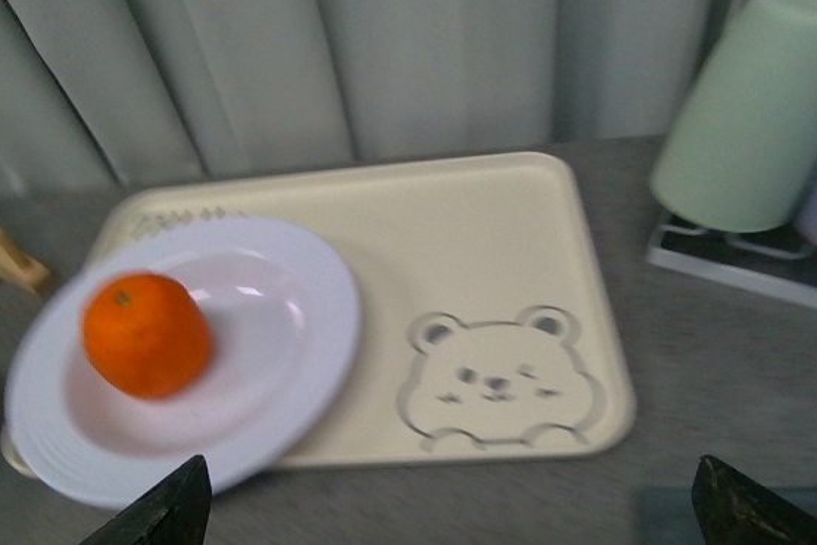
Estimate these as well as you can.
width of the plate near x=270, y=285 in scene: 22.1cm
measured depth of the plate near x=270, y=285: 42.8cm
